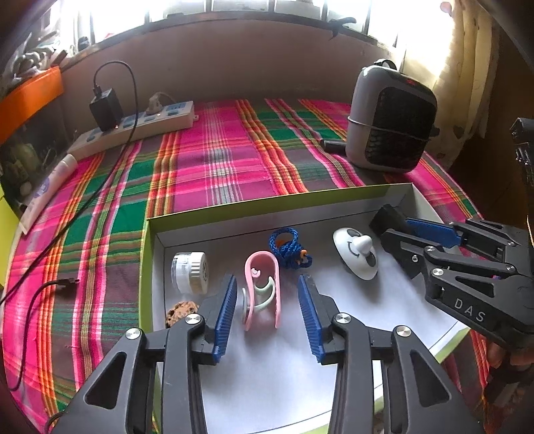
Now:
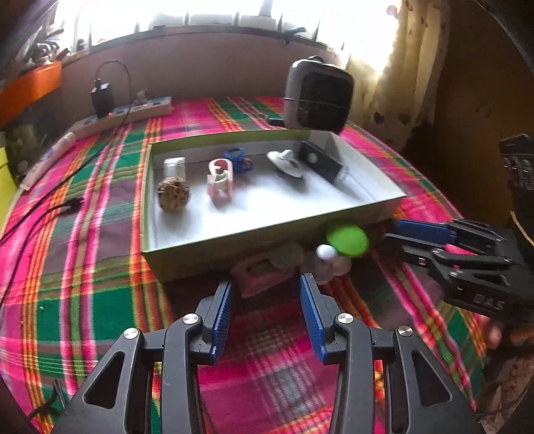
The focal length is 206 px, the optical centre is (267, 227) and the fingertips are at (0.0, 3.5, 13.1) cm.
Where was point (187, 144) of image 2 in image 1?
[209, 217]
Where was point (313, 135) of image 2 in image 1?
[391, 191]
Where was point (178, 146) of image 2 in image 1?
[195, 220]
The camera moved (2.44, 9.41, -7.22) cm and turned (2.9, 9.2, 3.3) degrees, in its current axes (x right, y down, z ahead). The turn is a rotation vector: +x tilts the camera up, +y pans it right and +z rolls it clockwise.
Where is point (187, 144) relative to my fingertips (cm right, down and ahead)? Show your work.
In image 1: (209, 217)
Lens distortion: too large to triangulate
Depth by eye ≈ 20.1 cm
Right of the camera ≈ -8.7 cm
Down from the camera ≈ -9.0 cm
Offset = (right, down, depth) - fingertips = (-8.7, -9.0, 20.1) - (0.0, 3.5, 13.1) = (-8.7, -12.5, 7.0) cm
If I closed now, would that point be between the fingertips? no
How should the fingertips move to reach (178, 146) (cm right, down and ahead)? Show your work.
In image 1: (195, 220)
Lens distortion: too large to triangulate
Depth by eye ≈ 19.8 cm
Right of the camera ≈ -9.6 cm
Down from the camera ≈ -8.8 cm
Offset = (right, down, depth) - fingertips = (-9.6, -8.8, 19.8) - (0.0, 3.5, 13.1) = (-9.6, -12.3, 6.7) cm
If I closed now, would that point be between the fingertips? no
